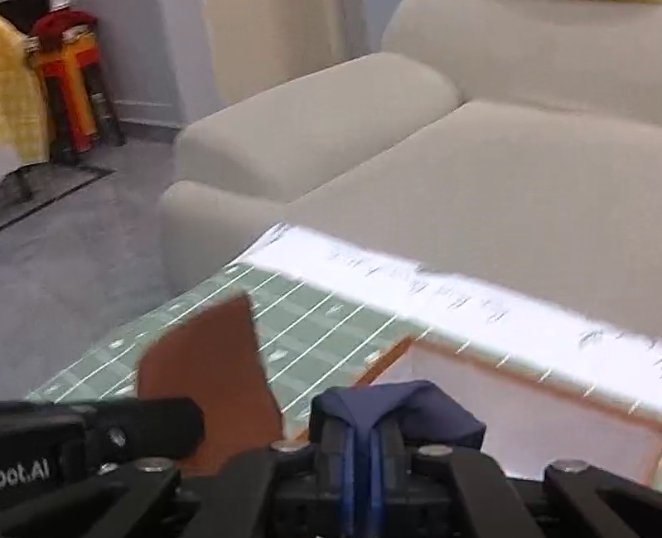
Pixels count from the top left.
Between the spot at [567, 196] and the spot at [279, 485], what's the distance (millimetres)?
Roughly 856 millimetres.
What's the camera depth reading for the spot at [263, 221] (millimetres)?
Roughly 985 millimetres.
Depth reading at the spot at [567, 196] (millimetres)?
Roughly 865 millimetres.
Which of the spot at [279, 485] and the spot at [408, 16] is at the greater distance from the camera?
The spot at [408, 16].
